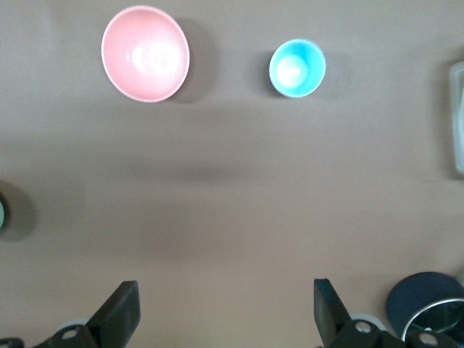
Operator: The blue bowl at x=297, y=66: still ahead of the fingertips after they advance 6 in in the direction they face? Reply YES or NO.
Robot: YES.
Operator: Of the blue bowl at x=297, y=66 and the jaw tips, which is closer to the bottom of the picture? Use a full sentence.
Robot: The jaw tips are nearer the bottom of the picture than the blue bowl at x=297, y=66.
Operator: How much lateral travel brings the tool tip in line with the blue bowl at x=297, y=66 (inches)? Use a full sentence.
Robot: For the fingers to line up with the blue bowl at x=297, y=66, the hand should shift 3.8 in to the right.
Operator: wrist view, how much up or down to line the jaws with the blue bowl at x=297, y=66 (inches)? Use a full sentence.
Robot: Relative to where the jaws point in the wrist view, the blue bowl at x=297, y=66 is 7.8 in up.
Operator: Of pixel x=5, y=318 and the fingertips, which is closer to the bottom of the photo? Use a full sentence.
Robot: Pixel x=5, y=318 is nearer the bottom of the photo than the fingertips.
